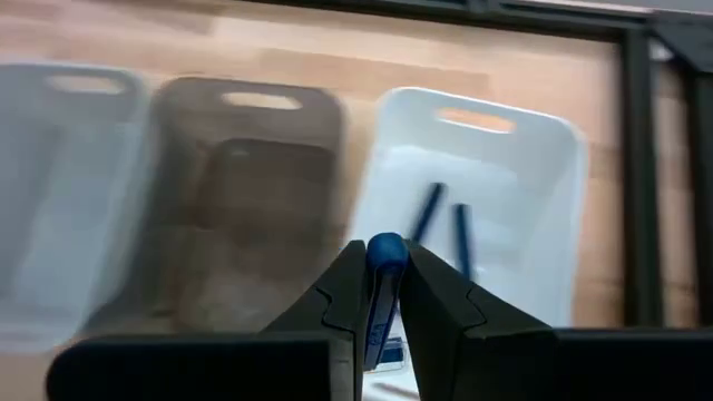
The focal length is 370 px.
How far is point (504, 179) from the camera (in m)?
0.309
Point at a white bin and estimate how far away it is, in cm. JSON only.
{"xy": [557, 223], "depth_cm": 24.3}
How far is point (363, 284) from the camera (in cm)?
8.0
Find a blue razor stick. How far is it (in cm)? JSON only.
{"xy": [383, 292], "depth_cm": 9.4}
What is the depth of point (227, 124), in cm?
31.6
